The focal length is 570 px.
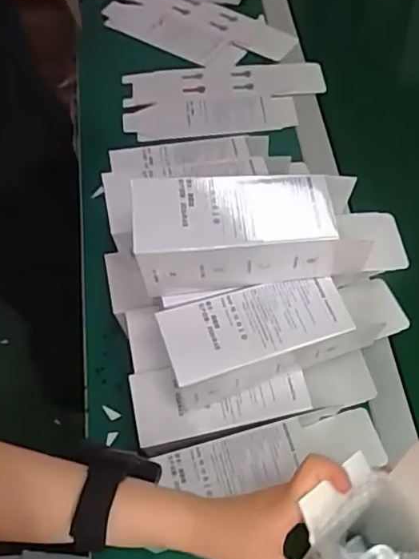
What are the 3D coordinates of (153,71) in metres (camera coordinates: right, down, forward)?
(-0.071, -0.291, 0.902)

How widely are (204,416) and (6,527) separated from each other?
18.9 centimetres

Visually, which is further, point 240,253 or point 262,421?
point 262,421

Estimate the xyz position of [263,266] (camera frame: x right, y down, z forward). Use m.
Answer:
(0.048, -0.008, 0.482)

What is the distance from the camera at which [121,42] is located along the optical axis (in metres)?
0.965

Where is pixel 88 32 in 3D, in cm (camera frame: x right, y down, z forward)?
(-17.2, -36.6, 98.1)

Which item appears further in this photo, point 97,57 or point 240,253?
point 97,57

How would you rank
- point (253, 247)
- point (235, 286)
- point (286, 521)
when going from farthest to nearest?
point (235, 286) → point (253, 247) → point (286, 521)

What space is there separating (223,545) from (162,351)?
0.228 metres

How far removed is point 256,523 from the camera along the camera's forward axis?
0.369 m

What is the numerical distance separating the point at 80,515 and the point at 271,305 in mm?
227

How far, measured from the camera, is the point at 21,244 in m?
0.939

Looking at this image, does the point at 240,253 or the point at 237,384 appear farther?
the point at 237,384

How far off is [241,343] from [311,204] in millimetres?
131

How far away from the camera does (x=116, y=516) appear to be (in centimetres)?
38.9

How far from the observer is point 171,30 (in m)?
0.967

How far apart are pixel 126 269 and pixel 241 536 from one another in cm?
32.9

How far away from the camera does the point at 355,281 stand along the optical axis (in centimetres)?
60.3

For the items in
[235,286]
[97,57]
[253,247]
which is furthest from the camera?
[97,57]

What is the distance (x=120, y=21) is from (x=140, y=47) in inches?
2.75

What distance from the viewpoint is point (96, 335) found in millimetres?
665

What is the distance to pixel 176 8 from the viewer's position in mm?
998

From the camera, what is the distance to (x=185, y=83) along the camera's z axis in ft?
2.932
